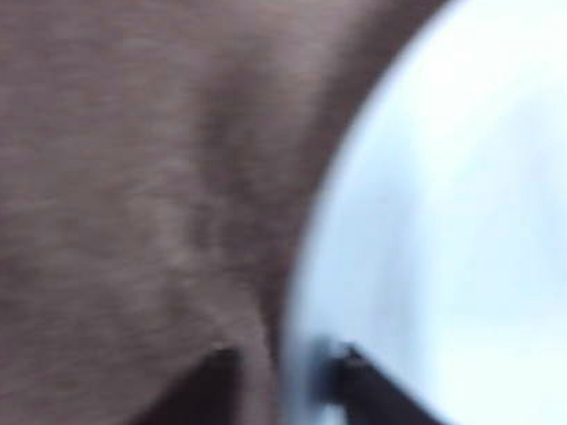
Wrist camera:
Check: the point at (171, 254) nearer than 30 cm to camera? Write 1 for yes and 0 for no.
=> 1
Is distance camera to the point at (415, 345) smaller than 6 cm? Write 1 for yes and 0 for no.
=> 0
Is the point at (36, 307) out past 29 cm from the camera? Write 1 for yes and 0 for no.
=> 0
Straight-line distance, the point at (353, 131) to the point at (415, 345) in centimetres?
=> 5.2
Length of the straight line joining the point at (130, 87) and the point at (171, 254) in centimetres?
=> 3.8
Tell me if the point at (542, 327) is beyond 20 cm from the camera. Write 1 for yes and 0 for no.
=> 0
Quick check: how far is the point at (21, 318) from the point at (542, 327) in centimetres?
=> 12.0
